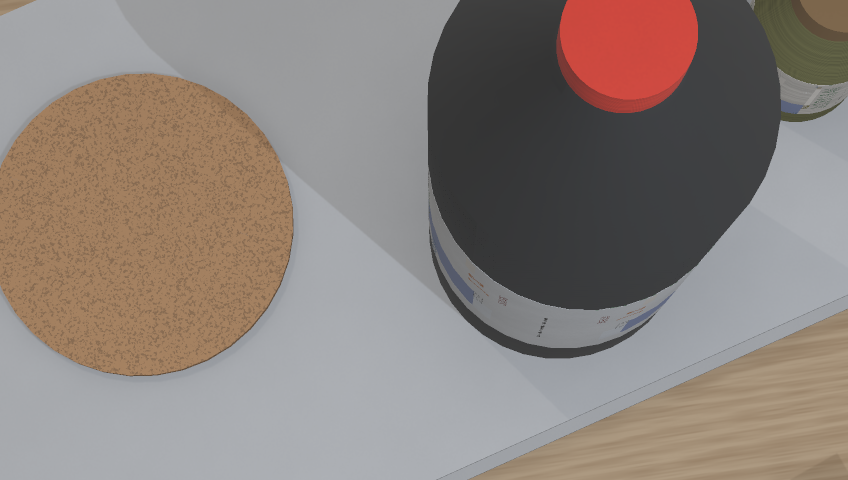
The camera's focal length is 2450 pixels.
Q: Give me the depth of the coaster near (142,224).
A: 83.5cm
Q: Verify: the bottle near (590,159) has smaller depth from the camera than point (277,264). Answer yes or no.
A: yes
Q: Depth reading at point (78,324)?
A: 83.1cm
